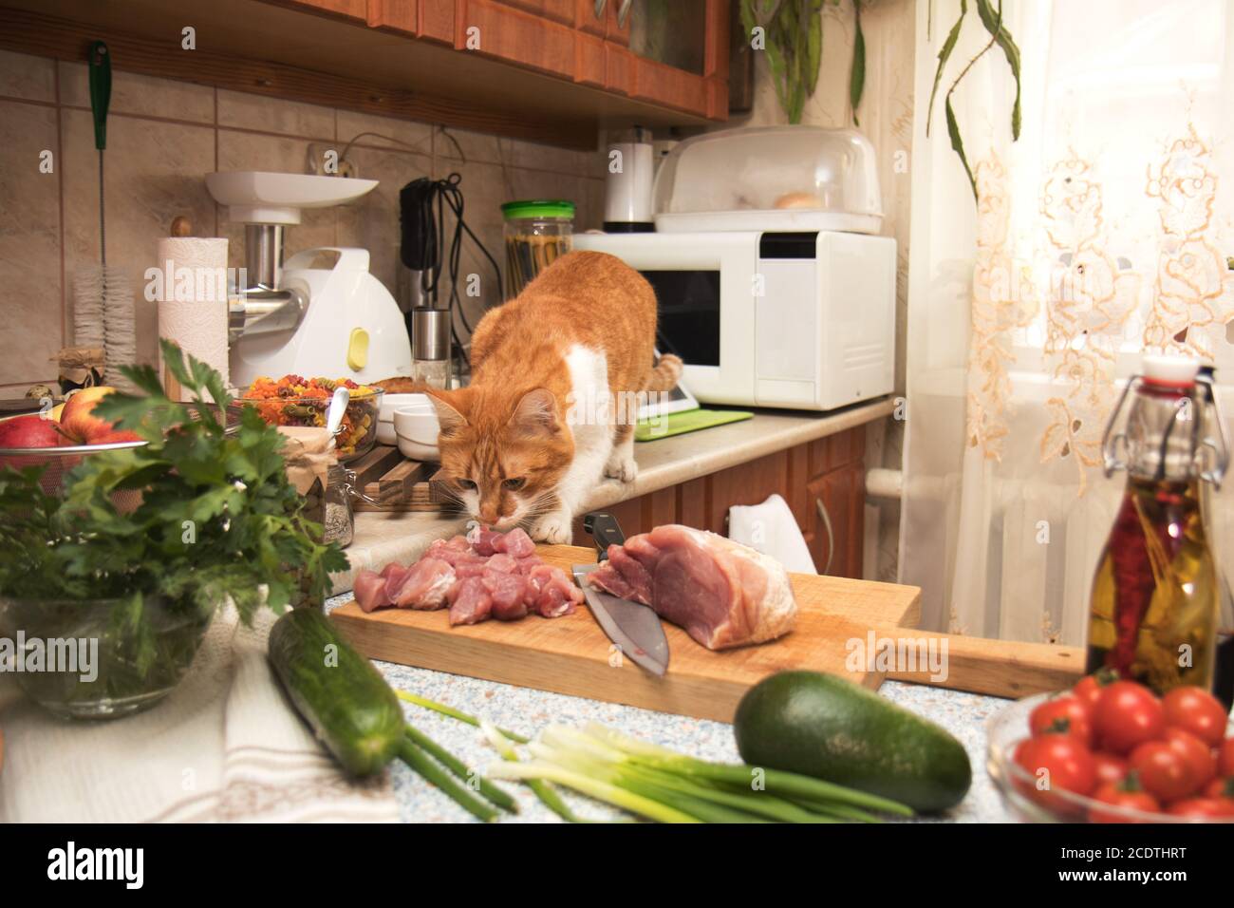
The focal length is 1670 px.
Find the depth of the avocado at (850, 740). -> Roughly 93.9 centimetres.
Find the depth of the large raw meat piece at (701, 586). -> Roughly 114.9 centimetres.
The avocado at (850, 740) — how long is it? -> It comes to about 13.8 centimetres.
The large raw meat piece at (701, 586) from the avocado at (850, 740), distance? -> Approximately 23.3 centimetres.
